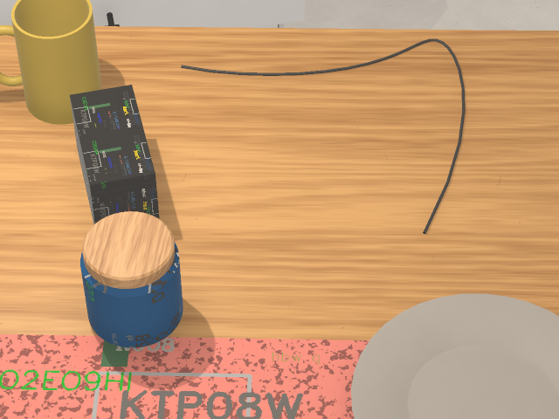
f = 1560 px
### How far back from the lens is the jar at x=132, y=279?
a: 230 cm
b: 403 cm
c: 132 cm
c

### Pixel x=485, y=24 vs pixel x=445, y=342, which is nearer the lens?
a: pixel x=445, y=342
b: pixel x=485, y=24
a

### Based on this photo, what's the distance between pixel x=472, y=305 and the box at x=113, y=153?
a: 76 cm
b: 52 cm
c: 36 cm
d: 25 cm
c

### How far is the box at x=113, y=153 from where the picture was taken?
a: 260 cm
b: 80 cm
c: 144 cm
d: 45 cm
c

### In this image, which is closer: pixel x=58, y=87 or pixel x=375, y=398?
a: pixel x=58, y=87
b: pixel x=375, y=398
b

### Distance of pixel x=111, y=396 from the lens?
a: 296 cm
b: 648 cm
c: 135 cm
c

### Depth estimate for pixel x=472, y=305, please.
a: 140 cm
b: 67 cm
a

